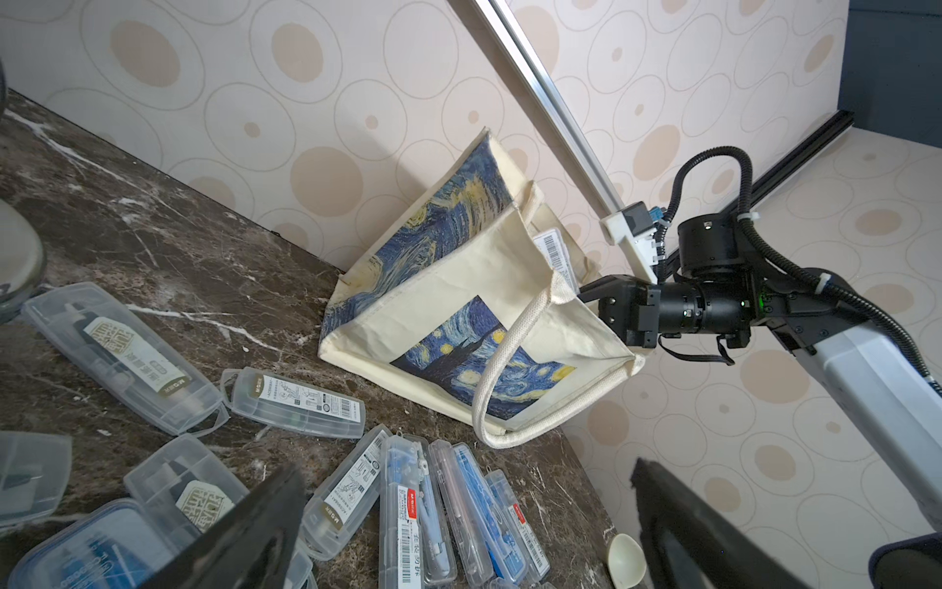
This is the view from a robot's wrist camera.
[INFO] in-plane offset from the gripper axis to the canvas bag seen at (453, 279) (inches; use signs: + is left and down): 0.6, 2.0
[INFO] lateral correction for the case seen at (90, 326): left
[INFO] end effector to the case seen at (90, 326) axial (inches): 5.2
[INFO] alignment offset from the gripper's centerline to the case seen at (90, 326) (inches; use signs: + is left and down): 10.3, 1.3
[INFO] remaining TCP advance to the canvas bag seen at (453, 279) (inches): 9.7
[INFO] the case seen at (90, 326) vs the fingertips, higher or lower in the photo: higher
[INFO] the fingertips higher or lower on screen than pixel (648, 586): higher
